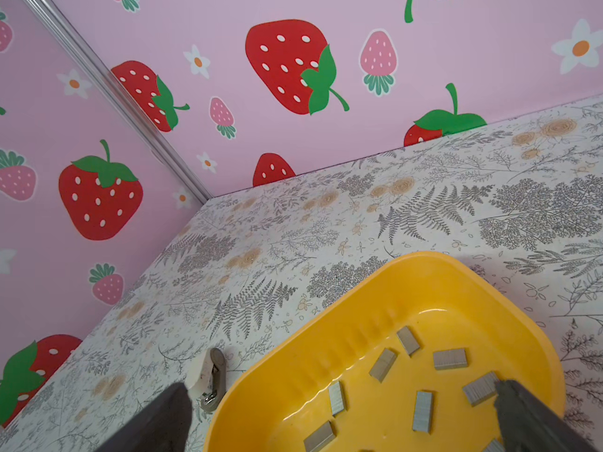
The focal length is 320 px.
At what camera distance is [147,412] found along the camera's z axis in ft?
0.280

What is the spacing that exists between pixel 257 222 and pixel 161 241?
0.386 m

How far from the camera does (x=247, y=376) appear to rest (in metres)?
0.287

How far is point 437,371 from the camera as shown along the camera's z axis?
0.830 ft

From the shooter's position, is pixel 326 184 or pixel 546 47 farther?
pixel 326 184

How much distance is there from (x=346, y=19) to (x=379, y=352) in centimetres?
47.6

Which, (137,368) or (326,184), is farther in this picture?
(326,184)

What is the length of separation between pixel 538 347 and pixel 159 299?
648mm

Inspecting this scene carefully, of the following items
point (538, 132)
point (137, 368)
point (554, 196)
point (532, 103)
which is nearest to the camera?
point (554, 196)

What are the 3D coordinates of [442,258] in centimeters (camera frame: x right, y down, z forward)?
(11.9, 2.5, 25.1)

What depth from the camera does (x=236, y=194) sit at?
870mm

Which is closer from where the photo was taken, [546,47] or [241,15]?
[546,47]

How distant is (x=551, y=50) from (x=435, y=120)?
0.187 m

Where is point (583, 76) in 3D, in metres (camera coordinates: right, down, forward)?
(0.399, -0.198, 0.391)

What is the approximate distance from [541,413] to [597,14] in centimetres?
51.4

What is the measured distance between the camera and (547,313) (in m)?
0.234

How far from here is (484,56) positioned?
437 millimetres

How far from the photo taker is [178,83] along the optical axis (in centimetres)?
77.1

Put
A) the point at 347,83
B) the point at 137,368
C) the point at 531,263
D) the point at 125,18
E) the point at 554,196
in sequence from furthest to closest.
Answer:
the point at 125,18, the point at 347,83, the point at 137,368, the point at 554,196, the point at 531,263

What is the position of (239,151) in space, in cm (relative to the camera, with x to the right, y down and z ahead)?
(-14.9, -17.8, 82.8)

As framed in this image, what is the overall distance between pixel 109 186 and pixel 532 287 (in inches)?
35.59

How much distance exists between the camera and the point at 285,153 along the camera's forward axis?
761 mm

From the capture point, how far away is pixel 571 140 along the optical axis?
0.343 m
